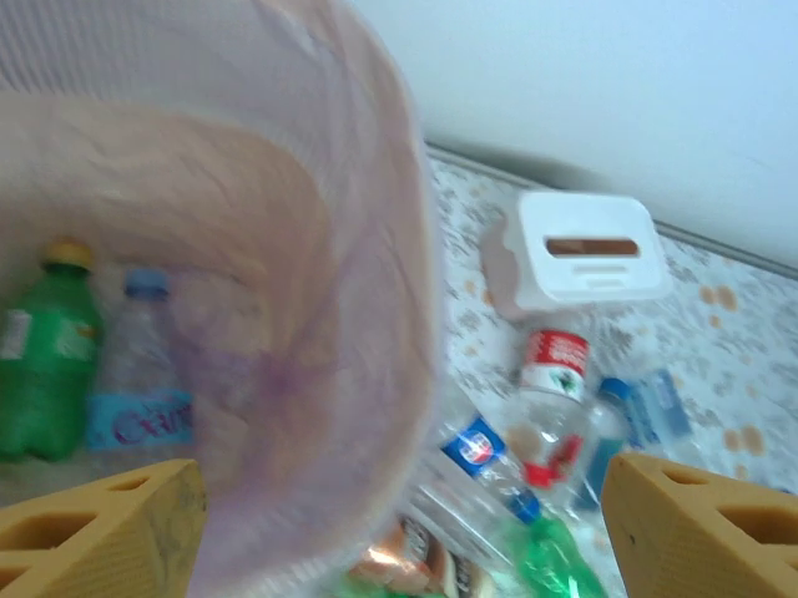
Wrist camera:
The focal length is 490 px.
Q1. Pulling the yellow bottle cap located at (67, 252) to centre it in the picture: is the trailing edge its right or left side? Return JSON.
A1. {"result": "left"}

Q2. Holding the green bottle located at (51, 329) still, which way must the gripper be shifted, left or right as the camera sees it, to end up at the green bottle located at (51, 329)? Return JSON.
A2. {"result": "left"}

